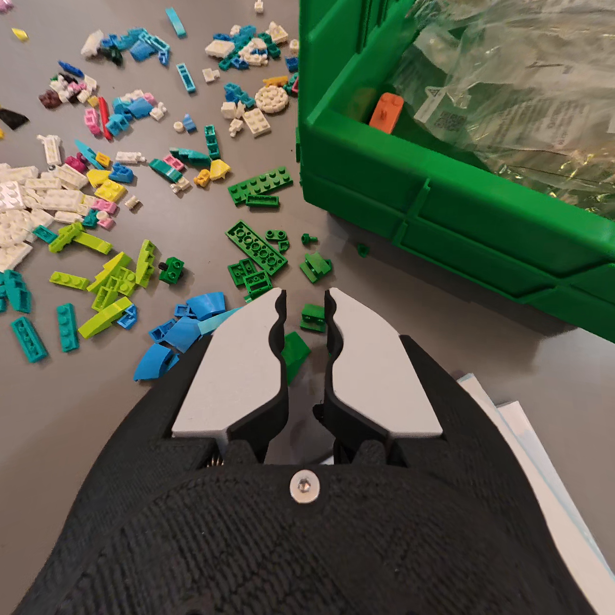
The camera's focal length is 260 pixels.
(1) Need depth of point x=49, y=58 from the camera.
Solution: 24.4 cm
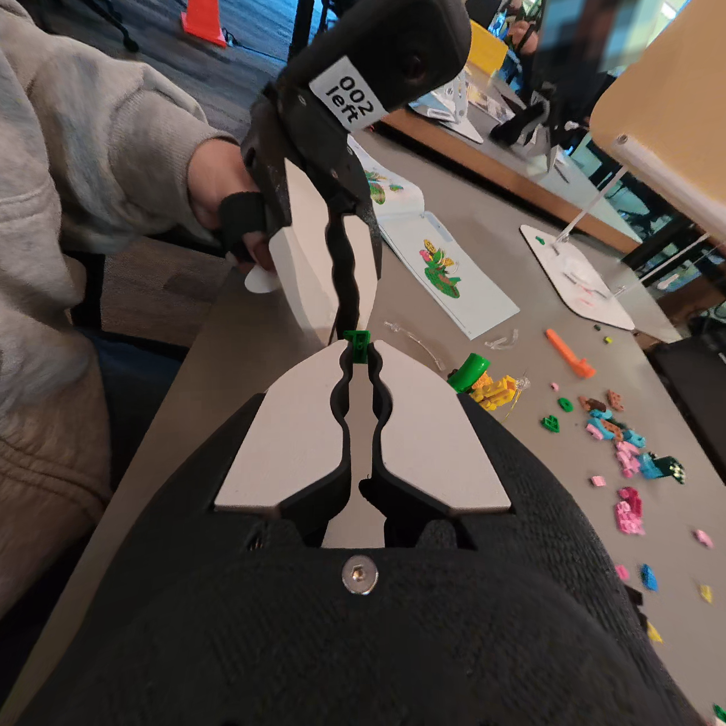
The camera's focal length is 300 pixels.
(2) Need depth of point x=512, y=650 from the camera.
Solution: 4.2 cm
